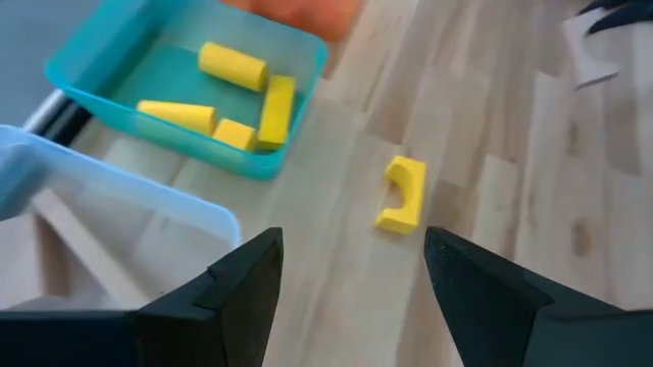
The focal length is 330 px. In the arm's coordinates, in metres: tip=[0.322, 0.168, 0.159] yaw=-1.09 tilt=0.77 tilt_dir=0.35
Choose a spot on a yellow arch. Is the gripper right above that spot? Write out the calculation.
Yellow arch: at (400, 194)
Spot straight below the gripper: (316, 295)
Offset right in the picture ~ 0.077 m
Offset up in the picture ~ 0.091 m
Picture right, in the arm's axes = (cos(yaw), sin(yaw)) = (cos(-1.09), sin(-1.09)) = (0.462, -0.887)
Picture up, in the arm's axes = (-sin(yaw), cos(yaw)) = (0.887, 0.462)
Move = offset right * picture right + offset up * picture up = 0.077 * (0.462, -0.887) + 0.091 * (0.887, 0.462) = (0.116, -0.026) m
Target = tip + move = (0.322, 0.168) + (0.116, -0.026) = (0.438, 0.142) m
Length of the move = sqrt(0.116**2 + (-0.026)**2) = 0.119 m
Lined up (within 0.02 m)? 0.119 >= 0.02, so no
